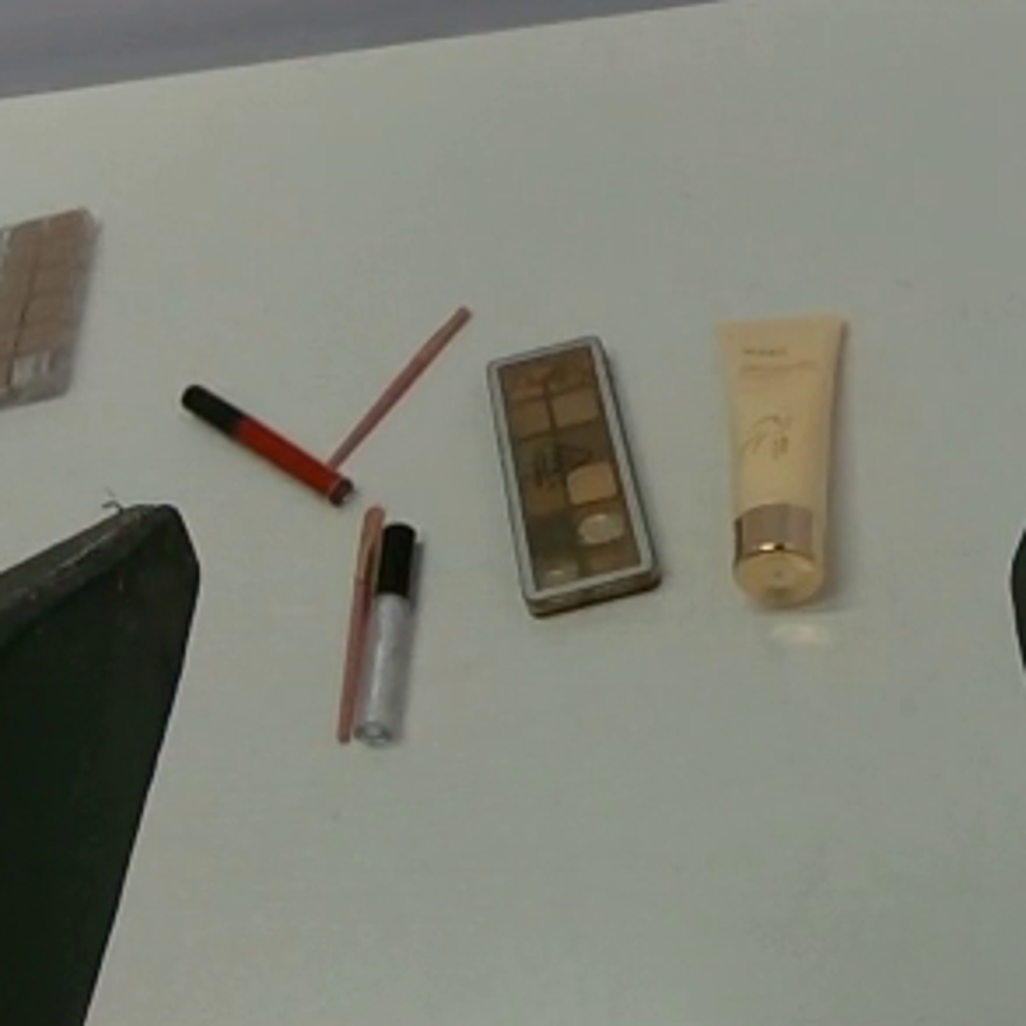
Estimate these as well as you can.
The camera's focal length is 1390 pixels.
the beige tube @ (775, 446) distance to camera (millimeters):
521
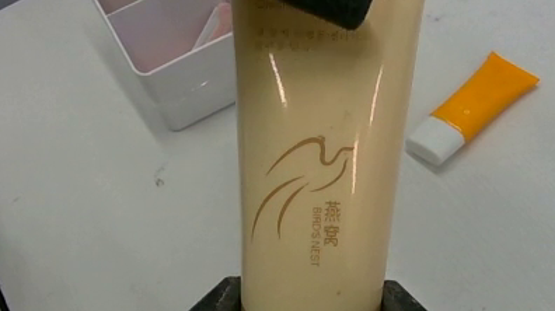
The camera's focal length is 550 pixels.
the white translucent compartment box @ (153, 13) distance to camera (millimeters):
404
